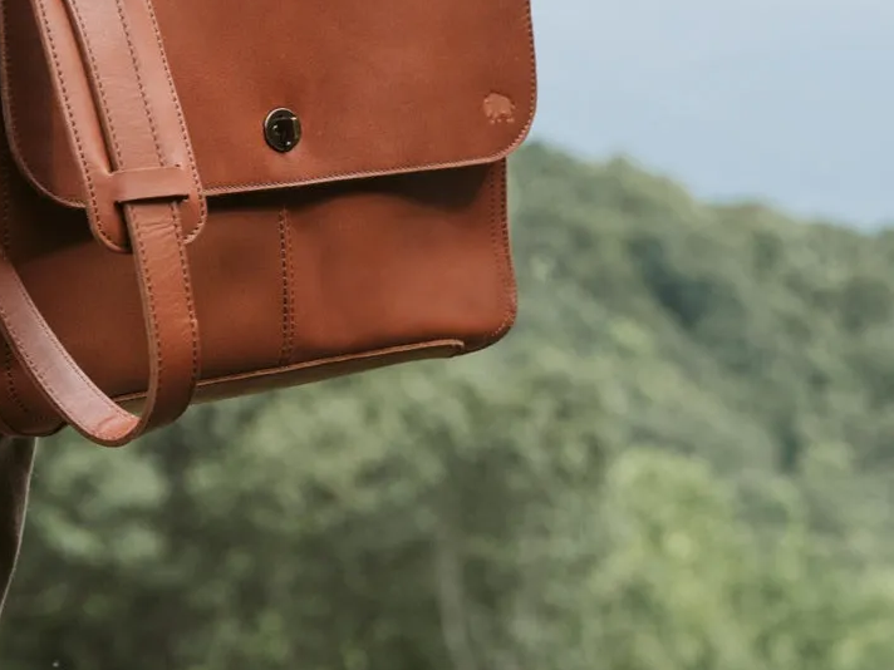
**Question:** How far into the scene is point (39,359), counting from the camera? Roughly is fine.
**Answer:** approximately 1.3 m

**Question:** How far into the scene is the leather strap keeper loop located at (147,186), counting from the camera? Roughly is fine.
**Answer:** approximately 1.3 m

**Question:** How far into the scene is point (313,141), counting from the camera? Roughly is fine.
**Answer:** approximately 1.4 m

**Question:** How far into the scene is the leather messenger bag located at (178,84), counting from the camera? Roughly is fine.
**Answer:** approximately 1.4 m

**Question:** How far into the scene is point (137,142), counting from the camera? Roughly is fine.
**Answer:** approximately 1.3 m

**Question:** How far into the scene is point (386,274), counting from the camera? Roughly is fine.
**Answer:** approximately 1.5 m

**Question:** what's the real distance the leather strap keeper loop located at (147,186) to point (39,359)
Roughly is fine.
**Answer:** approximately 0.1 m

